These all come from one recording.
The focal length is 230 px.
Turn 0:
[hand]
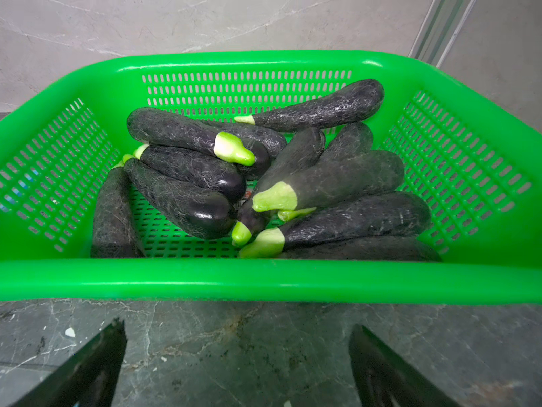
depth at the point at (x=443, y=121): 216 mm
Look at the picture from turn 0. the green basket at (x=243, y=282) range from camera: 88 mm
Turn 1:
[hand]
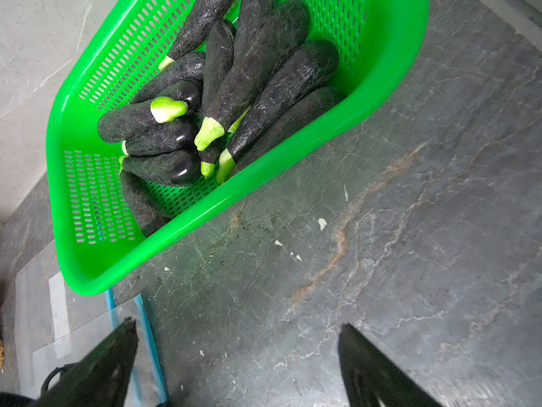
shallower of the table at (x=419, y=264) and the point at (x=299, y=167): the table at (x=419, y=264)
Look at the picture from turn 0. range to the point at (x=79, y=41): 324 mm
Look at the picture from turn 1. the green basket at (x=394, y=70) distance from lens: 128 mm
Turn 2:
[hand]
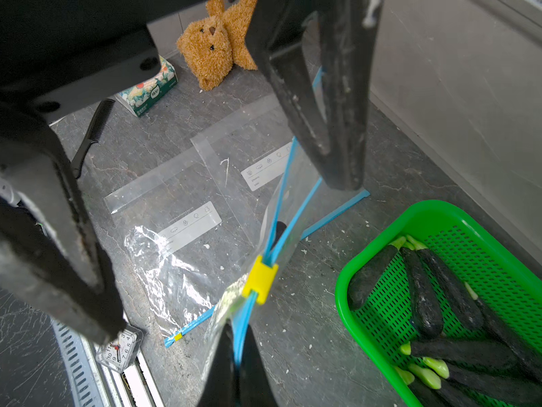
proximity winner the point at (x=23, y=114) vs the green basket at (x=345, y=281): the point at (x=23, y=114)
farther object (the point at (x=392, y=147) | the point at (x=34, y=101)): the point at (x=392, y=147)
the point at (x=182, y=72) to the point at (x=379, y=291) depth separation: 129 mm
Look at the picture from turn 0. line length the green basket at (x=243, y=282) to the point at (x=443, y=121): 221 mm
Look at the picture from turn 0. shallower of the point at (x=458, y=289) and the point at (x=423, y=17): the point at (x=458, y=289)
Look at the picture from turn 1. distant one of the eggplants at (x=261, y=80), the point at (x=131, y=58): the point at (x=131, y=58)
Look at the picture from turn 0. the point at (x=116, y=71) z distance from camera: 235 mm
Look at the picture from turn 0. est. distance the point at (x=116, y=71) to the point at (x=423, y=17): 444 mm
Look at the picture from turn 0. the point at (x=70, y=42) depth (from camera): 322 mm
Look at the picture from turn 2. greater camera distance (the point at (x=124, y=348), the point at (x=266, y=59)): the point at (x=124, y=348)
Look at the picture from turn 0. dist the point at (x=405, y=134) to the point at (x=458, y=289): 195 mm
